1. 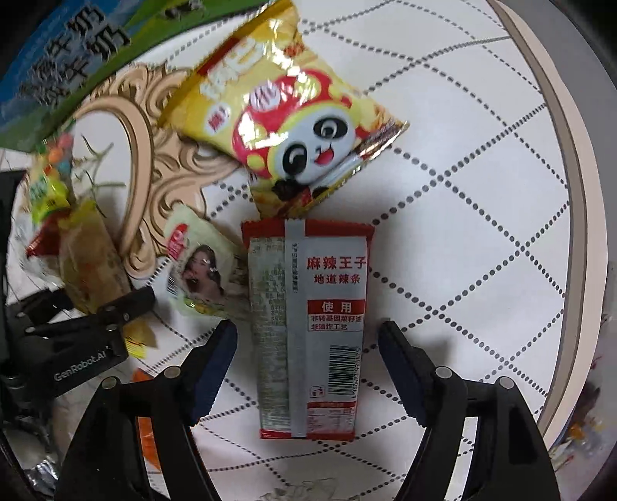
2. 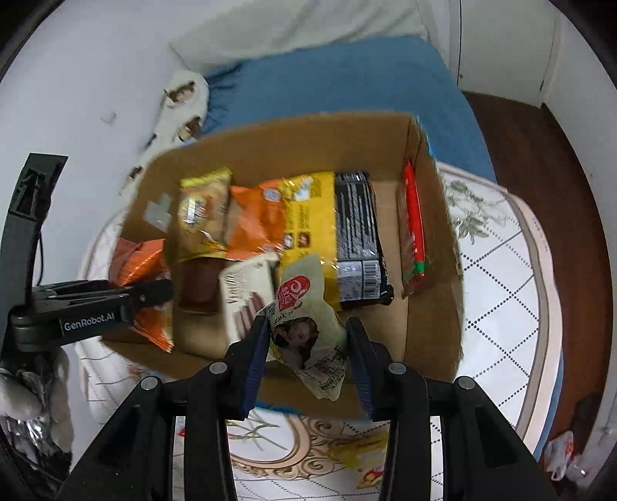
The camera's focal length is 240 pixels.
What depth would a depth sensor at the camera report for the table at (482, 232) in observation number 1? Looks like 8.3 cm.
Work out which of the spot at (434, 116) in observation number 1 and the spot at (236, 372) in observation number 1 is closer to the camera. Looks like the spot at (434, 116) in observation number 1.
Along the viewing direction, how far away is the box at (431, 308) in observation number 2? Somewhere near 15.7 cm.
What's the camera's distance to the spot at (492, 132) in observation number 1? Somewhere near 7.2 cm.
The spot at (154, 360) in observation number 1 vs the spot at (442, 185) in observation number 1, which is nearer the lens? It's the spot at (442, 185) in observation number 1.
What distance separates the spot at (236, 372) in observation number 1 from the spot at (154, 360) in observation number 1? About 7.4 cm, straight-line.
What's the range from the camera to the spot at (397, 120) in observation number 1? I'd say 8.1 cm.
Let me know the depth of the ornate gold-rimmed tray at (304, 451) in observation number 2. The camera is 20.6 cm from the ornate gold-rimmed tray at (304, 451) in observation number 2.
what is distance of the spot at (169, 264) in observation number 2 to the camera Depth: 29.9 cm.
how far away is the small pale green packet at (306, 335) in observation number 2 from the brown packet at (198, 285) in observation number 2 About 21.8 cm, straight-line.
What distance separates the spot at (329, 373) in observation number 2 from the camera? 9.6 cm from the camera.
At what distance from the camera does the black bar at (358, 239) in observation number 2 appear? 21.6 cm, roughly.
